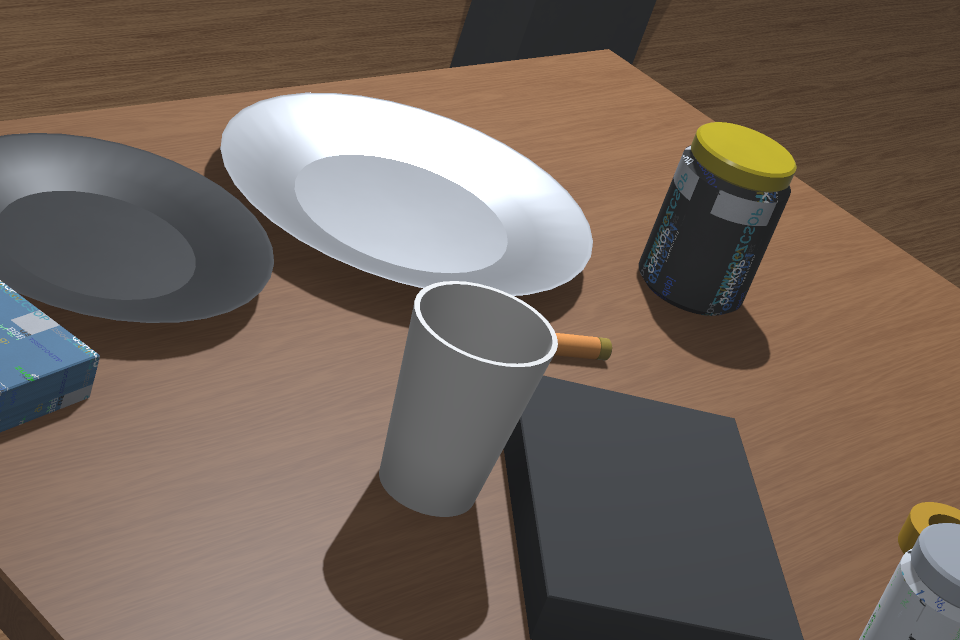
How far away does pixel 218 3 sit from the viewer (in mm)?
3724

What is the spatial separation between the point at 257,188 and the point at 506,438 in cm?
32.4

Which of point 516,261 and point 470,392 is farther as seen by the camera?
point 516,261

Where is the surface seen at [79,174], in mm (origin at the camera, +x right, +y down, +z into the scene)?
(-257, -93, 1289)

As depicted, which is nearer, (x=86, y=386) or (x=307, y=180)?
(x=86, y=386)

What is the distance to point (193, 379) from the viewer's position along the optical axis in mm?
1150

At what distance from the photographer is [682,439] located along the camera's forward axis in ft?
3.933

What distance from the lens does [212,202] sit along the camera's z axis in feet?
4.259

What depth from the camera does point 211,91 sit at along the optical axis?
3.407 meters

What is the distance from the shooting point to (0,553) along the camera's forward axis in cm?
97.5

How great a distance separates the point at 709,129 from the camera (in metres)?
1.385

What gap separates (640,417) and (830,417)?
19.4 cm

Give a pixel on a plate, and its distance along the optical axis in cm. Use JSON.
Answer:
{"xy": [405, 193], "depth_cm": 141.8}

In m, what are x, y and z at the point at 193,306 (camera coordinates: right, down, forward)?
(-0.169, -0.008, 1.189)

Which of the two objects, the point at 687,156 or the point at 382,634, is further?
the point at 687,156

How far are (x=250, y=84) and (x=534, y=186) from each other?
208.7 centimetres

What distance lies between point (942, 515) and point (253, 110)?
1.793 ft

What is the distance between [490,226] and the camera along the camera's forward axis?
4.642 ft

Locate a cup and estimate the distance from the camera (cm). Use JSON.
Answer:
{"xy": [460, 393], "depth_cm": 105.8}
